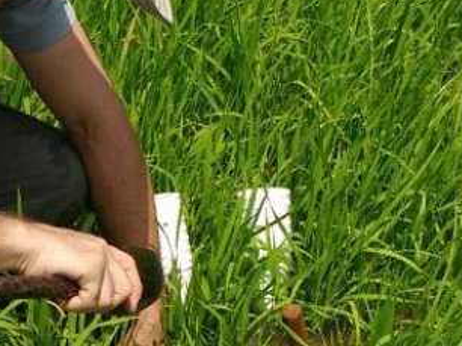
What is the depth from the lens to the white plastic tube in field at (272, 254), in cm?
250.6
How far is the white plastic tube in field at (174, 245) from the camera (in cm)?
244.3
